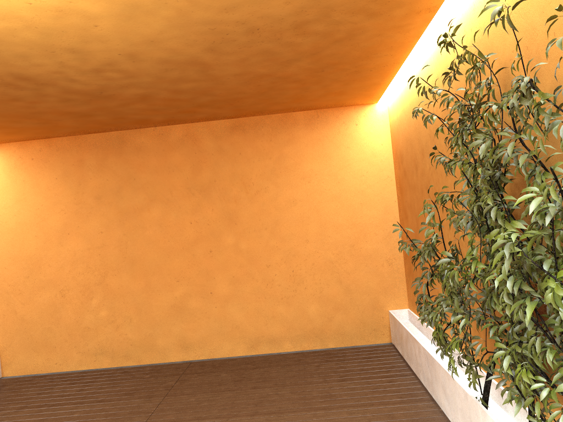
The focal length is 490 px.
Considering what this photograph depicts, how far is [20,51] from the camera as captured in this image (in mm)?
3407

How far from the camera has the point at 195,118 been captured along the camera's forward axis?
6.01 m

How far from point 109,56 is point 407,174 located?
3.29 meters

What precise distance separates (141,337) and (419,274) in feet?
11.6

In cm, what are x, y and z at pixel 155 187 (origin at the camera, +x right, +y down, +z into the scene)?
(-161, -31, 623)

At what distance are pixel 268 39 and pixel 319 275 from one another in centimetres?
329

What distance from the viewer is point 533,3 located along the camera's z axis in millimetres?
2359

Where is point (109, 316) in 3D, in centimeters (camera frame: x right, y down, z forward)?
(-220, 135, 622)

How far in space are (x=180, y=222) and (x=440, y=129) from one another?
13.6 ft

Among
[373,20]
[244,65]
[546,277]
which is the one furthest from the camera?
[244,65]

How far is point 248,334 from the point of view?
242 inches

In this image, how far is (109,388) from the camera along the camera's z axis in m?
5.30

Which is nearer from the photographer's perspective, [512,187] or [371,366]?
[512,187]

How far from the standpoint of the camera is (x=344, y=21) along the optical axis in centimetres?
344

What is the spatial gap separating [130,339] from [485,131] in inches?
206

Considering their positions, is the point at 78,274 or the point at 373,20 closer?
the point at 373,20

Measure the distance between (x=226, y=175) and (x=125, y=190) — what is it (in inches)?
51.8

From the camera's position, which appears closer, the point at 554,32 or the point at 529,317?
the point at 529,317

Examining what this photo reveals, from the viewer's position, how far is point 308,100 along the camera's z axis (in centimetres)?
565

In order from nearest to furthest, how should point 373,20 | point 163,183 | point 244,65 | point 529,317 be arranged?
1. point 529,317
2. point 373,20
3. point 244,65
4. point 163,183

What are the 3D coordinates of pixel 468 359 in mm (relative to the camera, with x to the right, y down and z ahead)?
(997, 789, 2596)

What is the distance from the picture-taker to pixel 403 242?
3372 millimetres

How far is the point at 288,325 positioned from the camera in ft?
20.1
